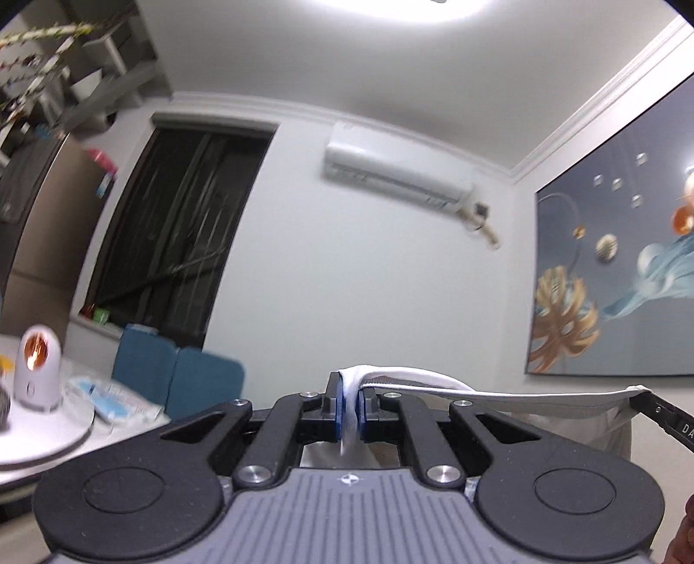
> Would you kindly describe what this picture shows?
A black and grey gripper is in the foreground of a white-walled room with blue chairs, a table, a dark window, a wall-mounted air conditioner and a large picture on the wall.
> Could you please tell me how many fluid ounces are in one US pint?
There are 16 US fluid ounces in one US pint.
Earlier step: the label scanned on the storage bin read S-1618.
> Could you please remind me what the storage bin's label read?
S-1618
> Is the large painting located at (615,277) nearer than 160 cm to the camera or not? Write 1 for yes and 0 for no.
1
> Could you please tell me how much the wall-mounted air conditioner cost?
Sorry, the photo can't show that.
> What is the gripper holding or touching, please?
A piece of white fabric.
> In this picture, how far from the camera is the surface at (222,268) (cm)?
169
